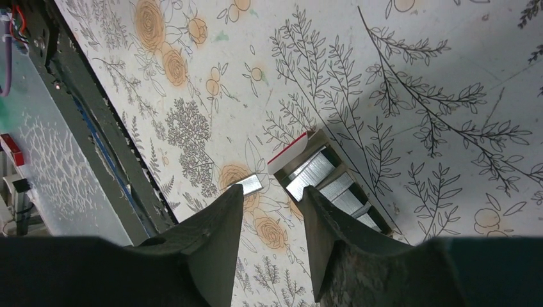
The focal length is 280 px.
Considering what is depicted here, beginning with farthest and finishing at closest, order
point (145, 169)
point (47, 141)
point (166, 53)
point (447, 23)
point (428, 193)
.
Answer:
point (47, 141)
point (145, 169)
point (166, 53)
point (428, 193)
point (447, 23)

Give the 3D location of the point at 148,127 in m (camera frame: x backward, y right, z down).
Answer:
(-0.262, -0.119, -0.028)

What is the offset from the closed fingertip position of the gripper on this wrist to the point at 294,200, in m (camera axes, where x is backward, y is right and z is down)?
(-0.025, 0.014, 0.009)

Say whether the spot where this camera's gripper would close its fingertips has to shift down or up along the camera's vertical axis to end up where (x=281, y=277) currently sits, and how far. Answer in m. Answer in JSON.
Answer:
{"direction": "down", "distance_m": 0.076}

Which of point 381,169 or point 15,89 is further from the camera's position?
point 15,89

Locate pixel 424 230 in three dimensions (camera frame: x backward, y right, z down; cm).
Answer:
(-14.0, 7.7, 3.8)

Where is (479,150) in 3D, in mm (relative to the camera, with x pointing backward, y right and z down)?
(-116, 87, -3)

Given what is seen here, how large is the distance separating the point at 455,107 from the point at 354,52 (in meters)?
0.051

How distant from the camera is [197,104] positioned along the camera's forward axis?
0.694 ft

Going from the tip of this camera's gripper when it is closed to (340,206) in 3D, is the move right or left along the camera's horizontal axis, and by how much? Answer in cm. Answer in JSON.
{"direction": "right", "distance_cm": 3.8}

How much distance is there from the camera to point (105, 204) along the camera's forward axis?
0.378m

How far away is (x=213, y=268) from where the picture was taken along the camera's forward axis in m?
0.078

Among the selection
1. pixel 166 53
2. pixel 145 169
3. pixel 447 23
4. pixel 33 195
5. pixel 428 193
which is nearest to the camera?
pixel 447 23

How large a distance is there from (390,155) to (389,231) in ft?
0.140

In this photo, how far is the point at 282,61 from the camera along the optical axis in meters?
0.158

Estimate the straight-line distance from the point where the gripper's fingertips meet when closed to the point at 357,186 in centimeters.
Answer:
4.7

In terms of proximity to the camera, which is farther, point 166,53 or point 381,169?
point 166,53

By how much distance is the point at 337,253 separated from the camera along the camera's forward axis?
67 millimetres

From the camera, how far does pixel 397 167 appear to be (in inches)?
5.45

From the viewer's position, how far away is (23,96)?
0.455 meters

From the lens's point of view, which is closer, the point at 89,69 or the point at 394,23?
the point at 394,23

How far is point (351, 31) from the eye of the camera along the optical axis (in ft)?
0.432

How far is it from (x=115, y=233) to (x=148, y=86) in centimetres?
25.3

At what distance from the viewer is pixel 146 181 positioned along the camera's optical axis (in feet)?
0.967

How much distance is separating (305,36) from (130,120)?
8.24 inches

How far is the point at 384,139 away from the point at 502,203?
56mm

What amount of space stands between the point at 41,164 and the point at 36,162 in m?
0.035
